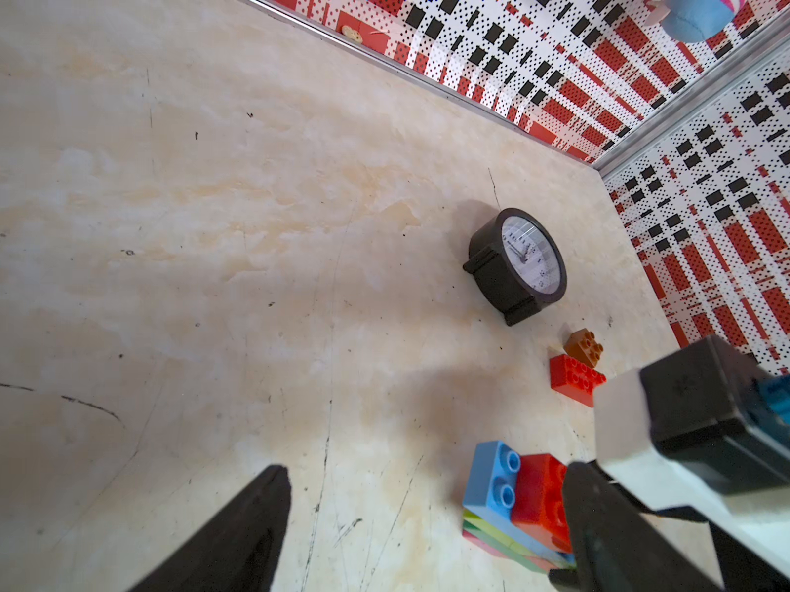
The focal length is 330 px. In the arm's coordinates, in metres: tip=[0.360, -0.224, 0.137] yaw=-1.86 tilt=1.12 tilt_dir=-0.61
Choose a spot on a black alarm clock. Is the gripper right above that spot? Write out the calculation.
Black alarm clock: pixel (516, 266)
Where the gripper would land: (301, 497)
Gap right in the image ≈ 0.172 m
Gap up in the image ≈ 0.195 m
Image right, in the arm's axes = (cos(yaw), sin(yaw)) = (cos(-1.86), sin(-1.86)) = (-0.285, -0.958)
Image up, in the arm's axes = (-sin(yaw), cos(yaw)) = (0.958, -0.285)
Move = gap right × image right + gap up × image up = 0.172 × (-0.285, -0.958) + 0.195 × (0.958, -0.285) = (0.138, -0.220) m
New position = tip + move = (0.360, -0.224) + (0.138, -0.220) = (0.498, -0.444) m
Length of the move = √(0.138² + (-0.220)²) = 0.260 m
Lined up (within 0.02 m)? 0.260 ≥ 0.02, so no
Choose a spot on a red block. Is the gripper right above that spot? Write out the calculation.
Red block: pixel (575, 379)
Where the gripper would land: (301, 497)
Gap right in the image ≈ 0.245 m
Gap up in the image ≈ 0.099 m
Image right, in the arm's axes = (cos(yaw), sin(yaw)) = (cos(-1.86), sin(-1.86)) = (-0.285, -0.958)
Image up, in the arm's axes = (-sin(yaw), cos(yaw)) = (0.958, -0.285)
Move = gap right × image right + gap up × image up = 0.245 × (-0.285, -0.958) + 0.099 × (0.958, -0.285) = (0.025, -0.263) m
New position = tip + move = (0.360, -0.224) + (0.025, -0.263) = (0.385, -0.487) m
Length of the move = √(0.025² + (-0.263)²) = 0.264 m
Lined up (within 0.02 m)? 0.264 ≥ 0.02, so no
